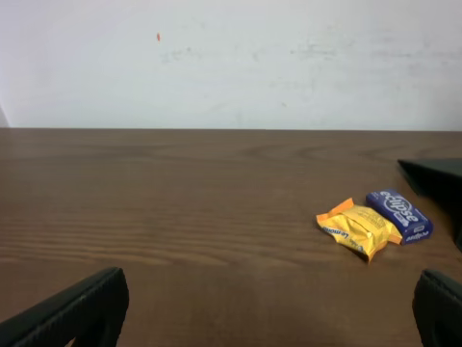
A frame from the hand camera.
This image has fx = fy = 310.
> Estimate the left/right move needed to align the gripper with the yellow packet.
Right: 0.094 m
> Estimate the left/right move needed to align the gripper with the blue wrapper near <386, 201>.
Right: 0.140 m
